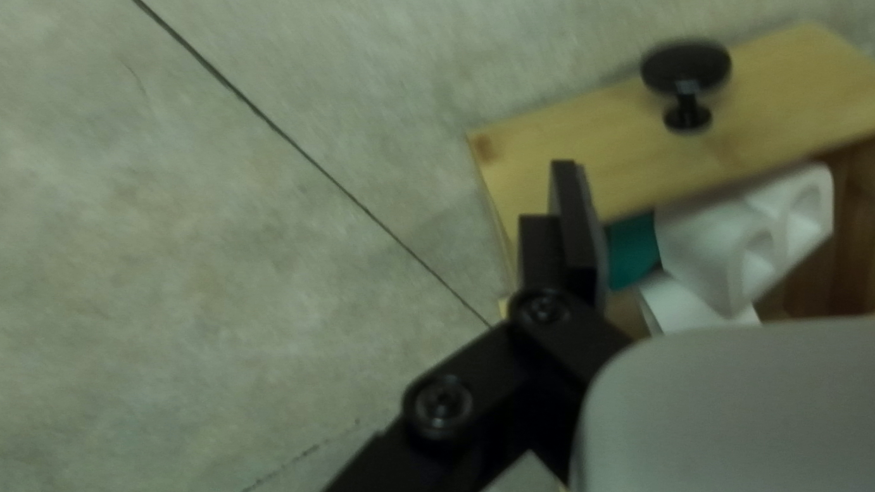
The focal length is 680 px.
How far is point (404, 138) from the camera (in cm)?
27.6
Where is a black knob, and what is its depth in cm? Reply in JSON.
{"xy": [684, 65], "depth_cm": 23.3}
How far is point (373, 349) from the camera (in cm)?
34.5
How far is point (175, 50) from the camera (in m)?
0.23
